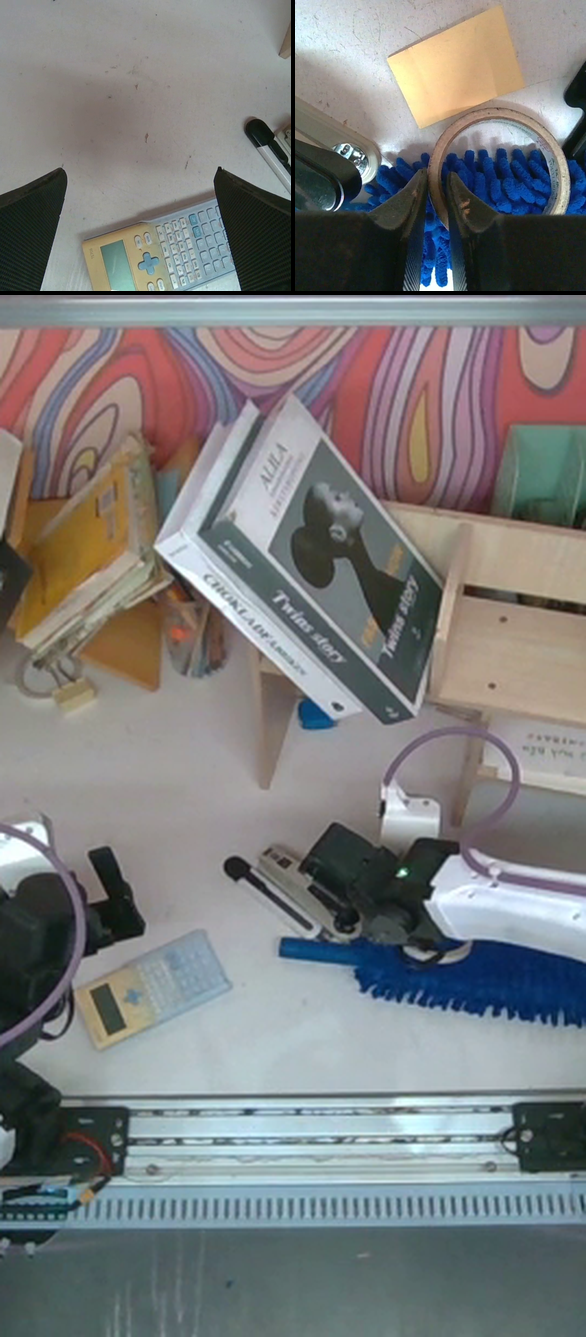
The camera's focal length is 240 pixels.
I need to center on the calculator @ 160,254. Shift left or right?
Right.
